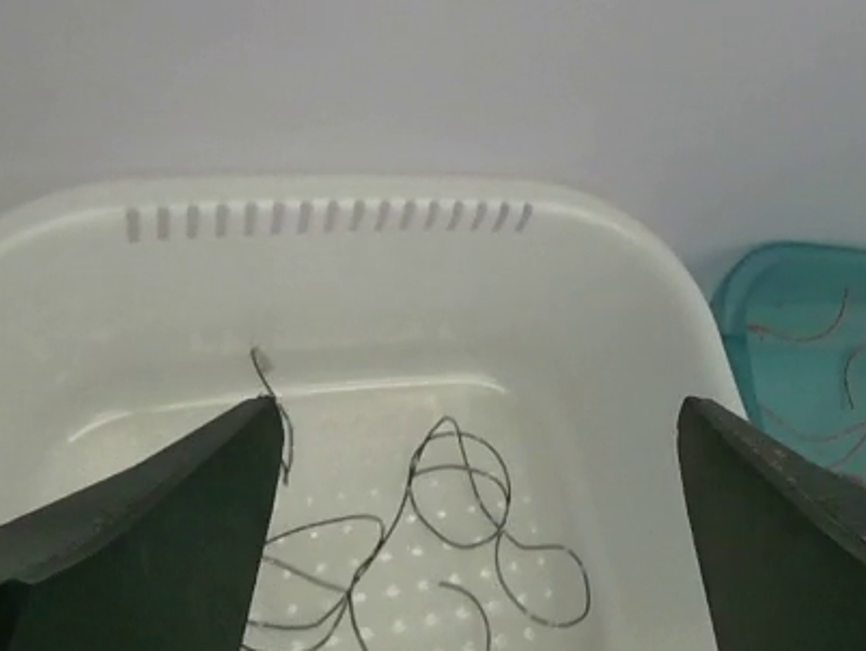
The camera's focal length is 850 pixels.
teleop check: sideways distance from claw to the white basket located at x=85, y=328? (in mm)
173 millimeters to the left.
Robot self-check: advance 110 millimeters in gripper direction; still short of the white basket located at x=85, y=328?
Yep.
